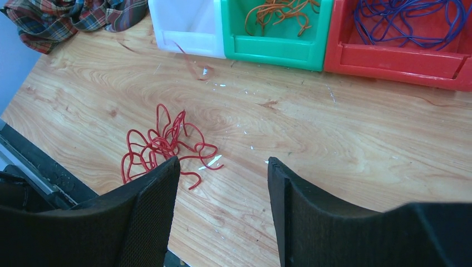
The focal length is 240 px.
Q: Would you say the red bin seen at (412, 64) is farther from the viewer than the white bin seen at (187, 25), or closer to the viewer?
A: Closer
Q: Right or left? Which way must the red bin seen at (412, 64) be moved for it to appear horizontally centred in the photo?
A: Left
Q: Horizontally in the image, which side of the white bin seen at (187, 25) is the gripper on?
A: Right
